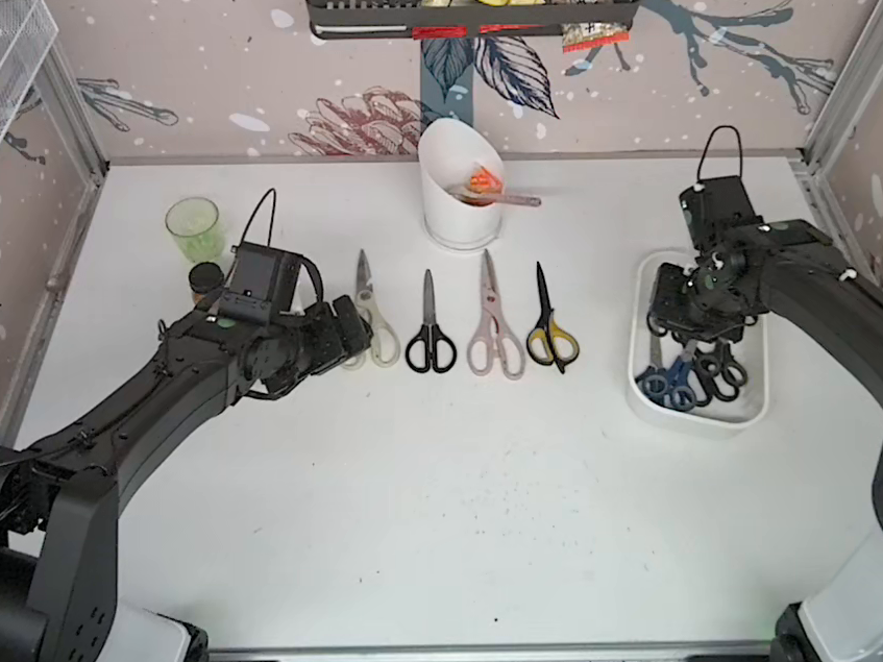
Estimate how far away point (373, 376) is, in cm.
99.0
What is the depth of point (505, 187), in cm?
106.7
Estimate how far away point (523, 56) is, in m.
1.163
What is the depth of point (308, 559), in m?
0.849
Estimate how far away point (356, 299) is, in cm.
105.3
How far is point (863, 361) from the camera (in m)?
0.548
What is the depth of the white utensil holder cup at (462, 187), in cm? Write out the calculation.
Actual span ≈ 19.2 cm
Edges: (462, 121), (462, 253)
Span in pixels = 253 - 121 = 132 px
Focal length ≈ 760 px
Distance from the camera = focal length · actual span / span in pixels = 760 · 19.2 / 132 = 110.5 cm
